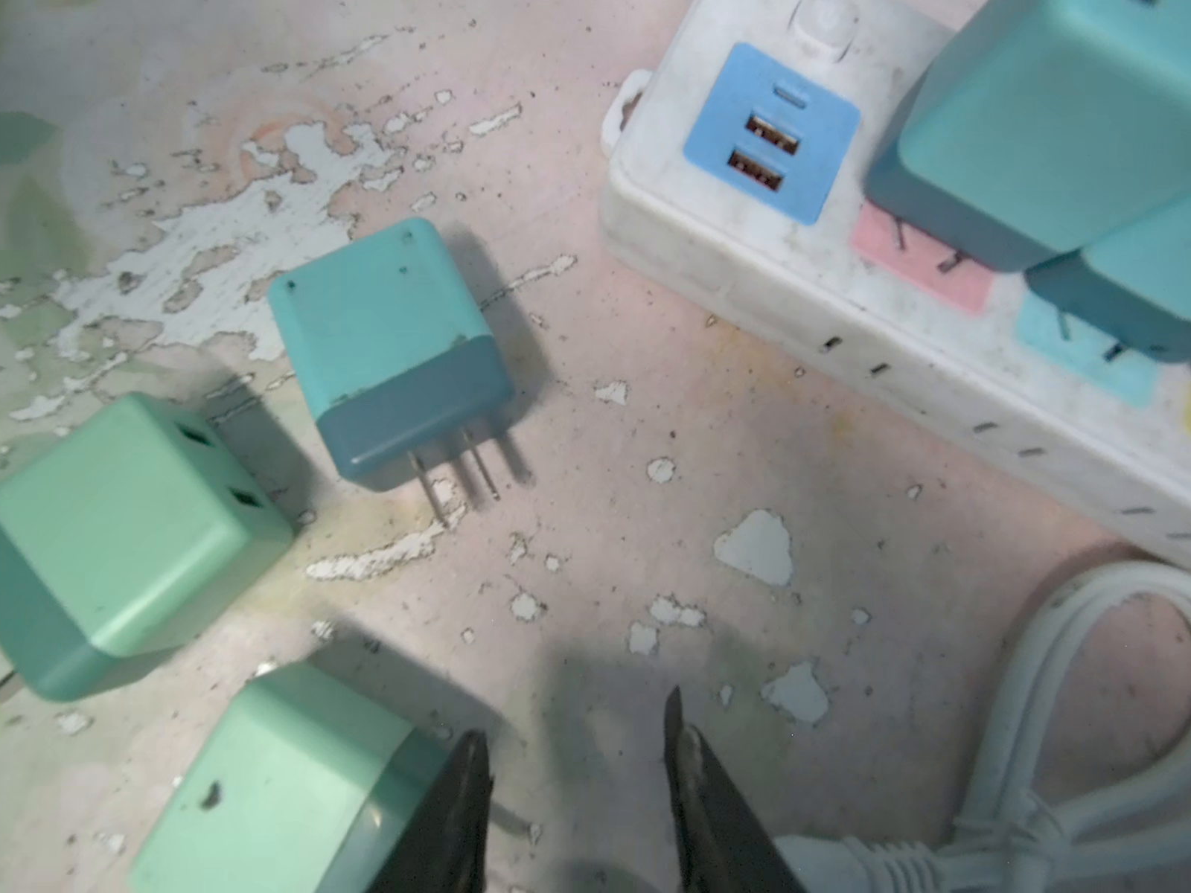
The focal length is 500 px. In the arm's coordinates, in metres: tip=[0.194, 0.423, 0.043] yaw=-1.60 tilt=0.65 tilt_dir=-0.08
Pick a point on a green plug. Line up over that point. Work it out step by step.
Green plug: at (280, 780)
Spot straight below the gripper: (564, 710)
Offset right in the image ≈ -0.055 m
Offset up in the image ≈ -0.005 m
Image right, in the arm's axes = (cos(yaw), sin(yaw)) = (cos(-1.60), sin(-1.60)) = (-0.029, -1.000)
Image up, in the arm's axes = (-sin(yaw), cos(yaw)) = (1.000, -0.029)
Move = offset right · image right + offset up · image up = -0.055 · (-0.029, -1.000) + (-0.005) · (1.000, -0.029) = (-0.003, 0.055) m
New position = tip + move = (0.194, 0.423) + (-0.003, 0.055) = (0.191, 0.478) m
Length of the move = √((-0.003)² + 0.055²) = 0.055 m
Lined up before the move (within 0.02 m)? 0.055 ≥ 0.02, so no
